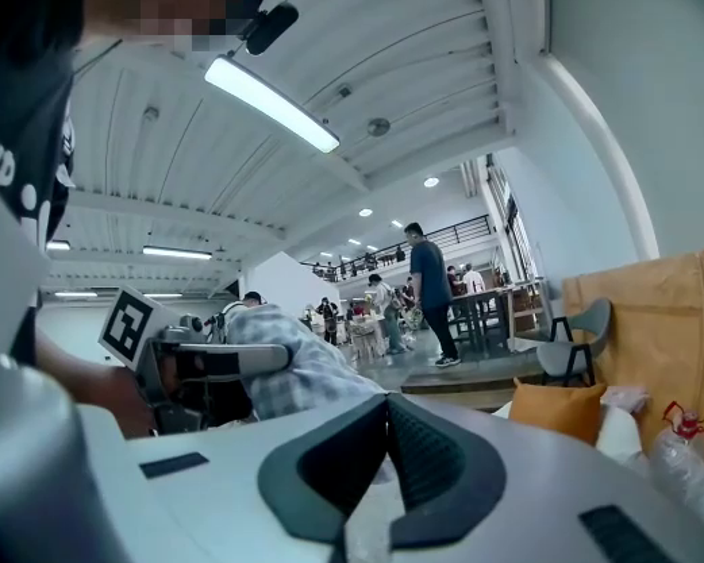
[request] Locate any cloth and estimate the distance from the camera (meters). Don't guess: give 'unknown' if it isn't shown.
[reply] (x=296, y=373), 0.19 metres
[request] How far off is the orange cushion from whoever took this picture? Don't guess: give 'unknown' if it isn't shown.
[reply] 0.40 metres
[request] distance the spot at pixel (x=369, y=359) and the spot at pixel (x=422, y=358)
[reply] 1.03 metres
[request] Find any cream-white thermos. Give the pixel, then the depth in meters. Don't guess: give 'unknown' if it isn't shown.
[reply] unknown
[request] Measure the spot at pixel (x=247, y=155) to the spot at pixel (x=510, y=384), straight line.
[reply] 3.51 metres
